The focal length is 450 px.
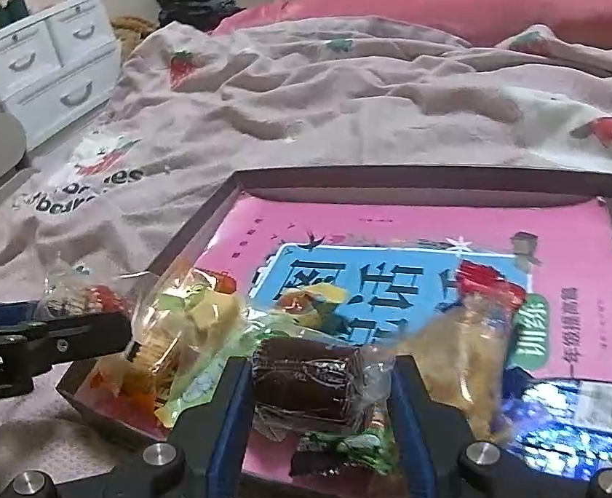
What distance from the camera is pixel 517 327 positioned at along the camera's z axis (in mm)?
210

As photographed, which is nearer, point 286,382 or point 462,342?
point 286,382

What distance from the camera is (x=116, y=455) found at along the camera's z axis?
0.208 m

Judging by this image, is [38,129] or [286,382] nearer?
[286,382]

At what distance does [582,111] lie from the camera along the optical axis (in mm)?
306

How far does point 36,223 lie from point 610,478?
1.599 ft

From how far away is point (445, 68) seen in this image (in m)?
0.476

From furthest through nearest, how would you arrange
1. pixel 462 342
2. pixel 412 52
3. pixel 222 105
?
pixel 412 52 > pixel 222 105 > pixel 462 342

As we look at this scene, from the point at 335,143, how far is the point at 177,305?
0.761 feet

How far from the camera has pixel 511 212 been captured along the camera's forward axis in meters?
0.279

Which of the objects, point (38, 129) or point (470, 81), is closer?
point (470, 81)

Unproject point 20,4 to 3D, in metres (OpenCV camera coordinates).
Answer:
(-0.991, -0.839, 1.132)

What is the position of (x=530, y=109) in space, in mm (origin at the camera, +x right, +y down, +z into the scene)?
(191, -120, 335)

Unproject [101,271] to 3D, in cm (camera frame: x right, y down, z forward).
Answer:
(-17.8, 2.0, 36.0)

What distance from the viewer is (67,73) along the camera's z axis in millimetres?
1290

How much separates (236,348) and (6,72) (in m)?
1.403

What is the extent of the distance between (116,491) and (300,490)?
0.096 meters

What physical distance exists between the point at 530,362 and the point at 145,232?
308 millimetres

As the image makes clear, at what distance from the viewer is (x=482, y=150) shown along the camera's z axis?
35.1cm

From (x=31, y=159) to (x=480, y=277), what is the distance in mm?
1425

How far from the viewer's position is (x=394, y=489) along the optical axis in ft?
0.474

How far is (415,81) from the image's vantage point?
48.4 cm

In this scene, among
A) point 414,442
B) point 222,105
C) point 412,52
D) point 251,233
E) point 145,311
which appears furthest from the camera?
point 412,52
